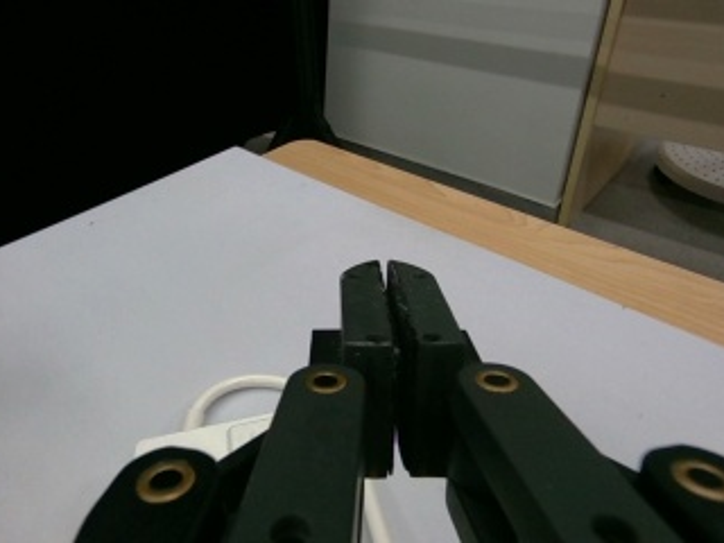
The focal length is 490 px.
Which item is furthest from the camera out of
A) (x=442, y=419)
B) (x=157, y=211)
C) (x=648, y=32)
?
(x=648, y=32)

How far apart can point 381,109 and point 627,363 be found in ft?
4.664

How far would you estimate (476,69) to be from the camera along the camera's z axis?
135.4 cm

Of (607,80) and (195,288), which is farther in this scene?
(607,80)

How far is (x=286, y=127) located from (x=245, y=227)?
1.164 m

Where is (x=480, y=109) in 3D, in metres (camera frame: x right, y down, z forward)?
(0.335, -0.458, 1.404)

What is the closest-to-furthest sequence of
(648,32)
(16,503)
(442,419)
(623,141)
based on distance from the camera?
(442,419), (16,503), (648,32), (623,141)

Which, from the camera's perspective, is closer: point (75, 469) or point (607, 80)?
point (75, 469)

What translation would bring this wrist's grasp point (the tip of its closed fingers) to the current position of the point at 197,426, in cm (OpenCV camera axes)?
(-8.5, 7.1, 12.8)

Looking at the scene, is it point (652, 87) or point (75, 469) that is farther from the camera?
point (652, 87)

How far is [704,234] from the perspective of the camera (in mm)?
1417

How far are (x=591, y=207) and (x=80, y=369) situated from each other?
156.2 cm

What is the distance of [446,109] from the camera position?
1.460m

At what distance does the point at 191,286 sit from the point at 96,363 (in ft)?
0.268

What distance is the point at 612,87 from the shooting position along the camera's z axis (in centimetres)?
121.1

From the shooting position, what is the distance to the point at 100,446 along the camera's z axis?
0.244m

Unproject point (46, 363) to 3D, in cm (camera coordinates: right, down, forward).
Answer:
(-19.2, 5.6, 29.0)

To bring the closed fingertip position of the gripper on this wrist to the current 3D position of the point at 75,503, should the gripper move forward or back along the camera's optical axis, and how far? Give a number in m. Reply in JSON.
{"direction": "forward", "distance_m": 0.108}

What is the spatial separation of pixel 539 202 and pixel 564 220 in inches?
3.44

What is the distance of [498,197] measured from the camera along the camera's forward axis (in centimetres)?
150.7

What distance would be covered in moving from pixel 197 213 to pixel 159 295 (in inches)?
4.32

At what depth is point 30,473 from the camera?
0.232 meters

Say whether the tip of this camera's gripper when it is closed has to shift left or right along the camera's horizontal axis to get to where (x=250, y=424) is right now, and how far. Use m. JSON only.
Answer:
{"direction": "left", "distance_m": 0.055}

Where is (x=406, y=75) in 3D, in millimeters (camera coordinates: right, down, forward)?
(131, -585, 1474)

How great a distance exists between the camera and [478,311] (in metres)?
0.317

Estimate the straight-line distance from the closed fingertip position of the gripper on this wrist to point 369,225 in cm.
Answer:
29.1

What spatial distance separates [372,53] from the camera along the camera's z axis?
149.8 centimetres
